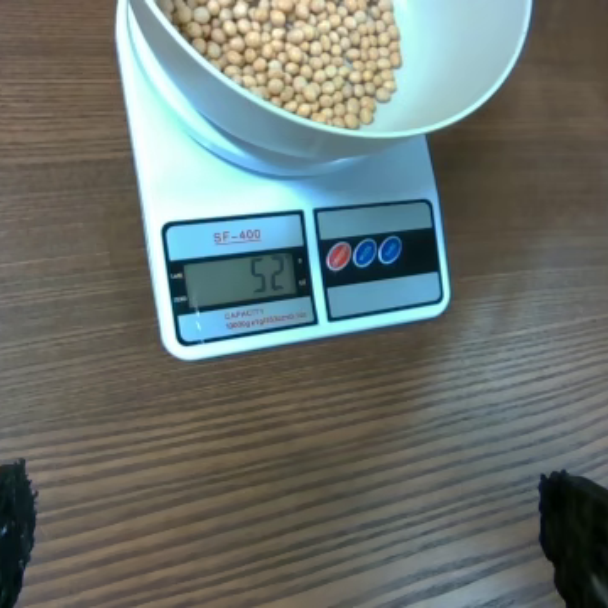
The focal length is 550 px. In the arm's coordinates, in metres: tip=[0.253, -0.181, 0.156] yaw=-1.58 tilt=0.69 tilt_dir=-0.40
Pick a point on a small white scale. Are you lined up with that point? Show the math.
Small white scale: pixel (296, 245)
Spot straight below the gripper: (186, 437)
Gap right in the picture ≈ 0.045 m
Gap up in the picture ≈ 0.090 m
Picture right, in the arm's axes = (cos(yaw), sin(yaw)) = (cos(-1.58), sin(-1.58)) = (-0.009, -1.000)
Picture up, in the arm's axes = (-sin(yaw), cos(yaw)) = (1.000, -0.009)
Move = gap right · picture right + gap up · picture up = 0.045 · (-0.009, -1.000) + 0.090 · (1.000, -0.009) = (0.090, -0.046) m
Target = tip + move = (0.253, -0.181) + (0.090, -0.046) = (0.343, -0.227) m
Distance to move = √(0.090² + (-0.046)²) = 0.101 m
Lined up (within 0.02 m)? 0.101 ≥ 0.02, so no
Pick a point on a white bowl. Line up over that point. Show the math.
White bowl: pixel (461, 34)
Spot straight below the gripper: (186, 437)
Gap right in the picture ≈ 0.104 m
Gap up in the picture ≈ 0.180 m
Picture right, in the arm's axes = (cos(yaw), sin(yaw)) = (cos(-1.58), sin(-1.58)) = (-0.009, -1.000)
Picture up, in the arm's axes = (-sin(yaw), cos(yaw)) = (1.000, -0.009)
Move = gap right · picture right + gap up · picture up = 0.104 · (-0.009, -1.000) + 0.180 · (1.000, -0.009) = (0.179, -0.106) m
Target = tip + move = (0.253, -0.181) + (0.179, -0.106) = (0.432, -0.287) m
Distance to move = √(0.179² + (-0.106)²) = 0.208 m
Already lined up (within 0.02 m)? 0.208 ≥ 0.02, so no
